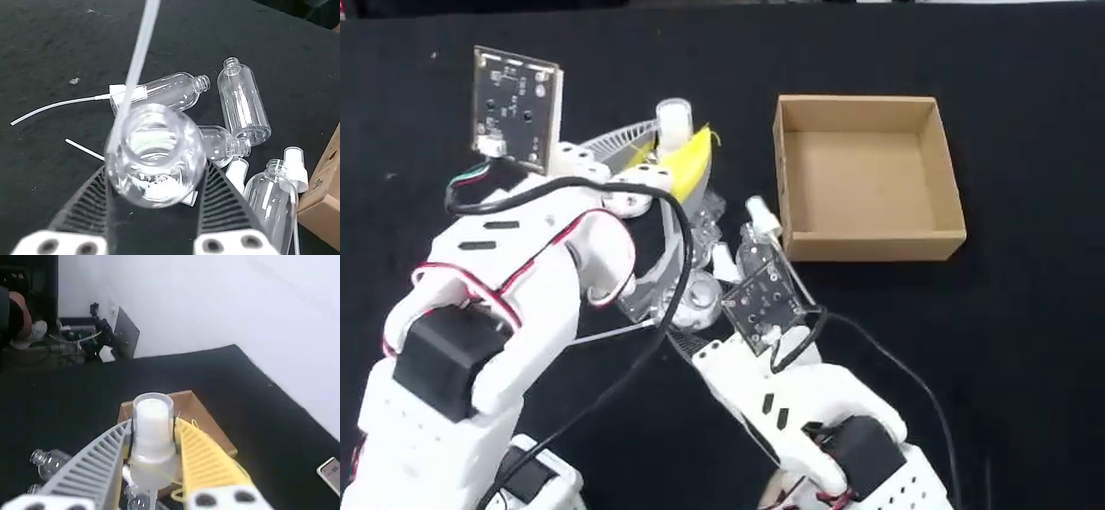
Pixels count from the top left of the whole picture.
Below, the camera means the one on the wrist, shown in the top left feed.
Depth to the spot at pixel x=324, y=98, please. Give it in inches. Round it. 11
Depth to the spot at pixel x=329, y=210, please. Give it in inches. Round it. 7
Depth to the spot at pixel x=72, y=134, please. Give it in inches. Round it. 10
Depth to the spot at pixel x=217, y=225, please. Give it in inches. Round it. 4
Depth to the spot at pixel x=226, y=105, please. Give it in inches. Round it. 10
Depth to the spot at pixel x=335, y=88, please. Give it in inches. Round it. 11
